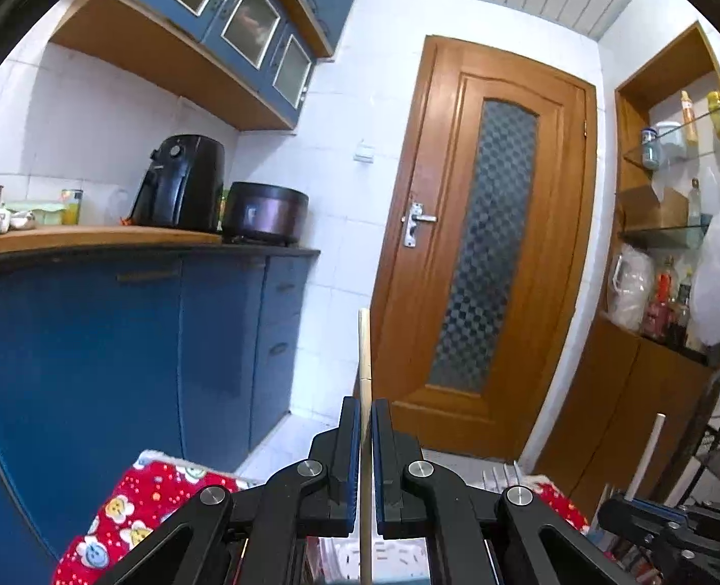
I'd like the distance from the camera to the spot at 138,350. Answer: Approx. 468 mm.
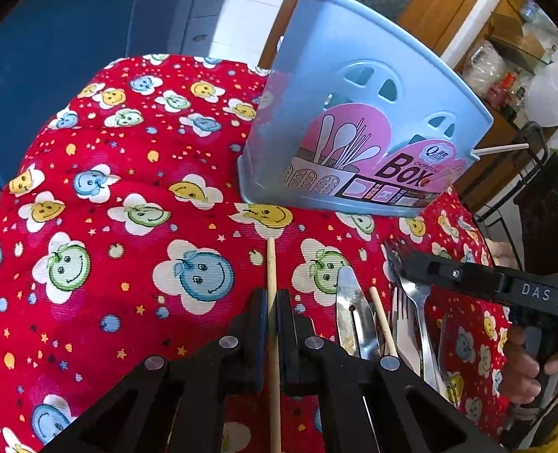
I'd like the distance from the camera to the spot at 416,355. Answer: Approx. 132 mm.
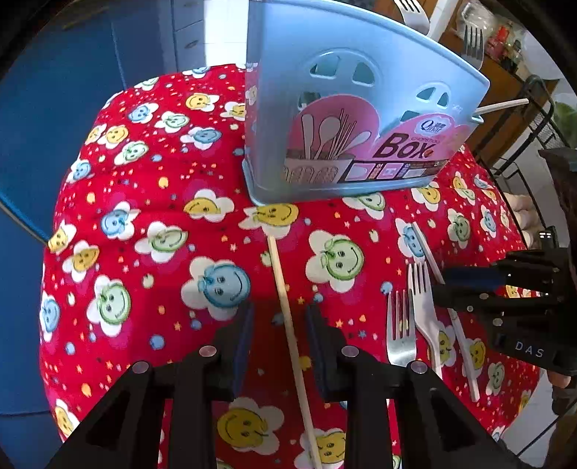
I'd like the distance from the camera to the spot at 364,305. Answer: Approx. 135 mm.
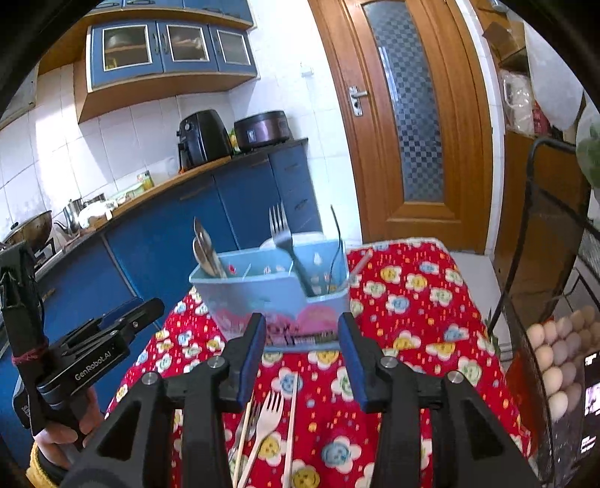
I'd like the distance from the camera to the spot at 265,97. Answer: Approx. 1239 mm.
